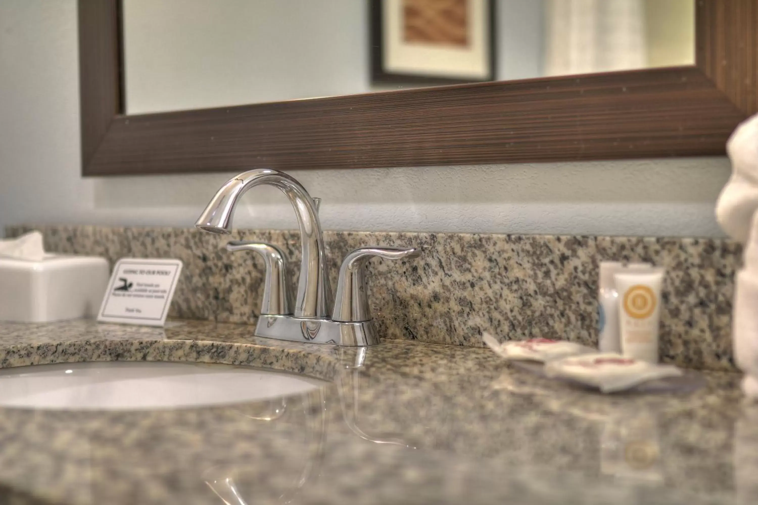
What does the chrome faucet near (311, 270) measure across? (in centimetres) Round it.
19

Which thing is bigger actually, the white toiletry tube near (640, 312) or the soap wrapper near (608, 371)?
soap wrapper

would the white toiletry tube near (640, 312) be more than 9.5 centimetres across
Nope

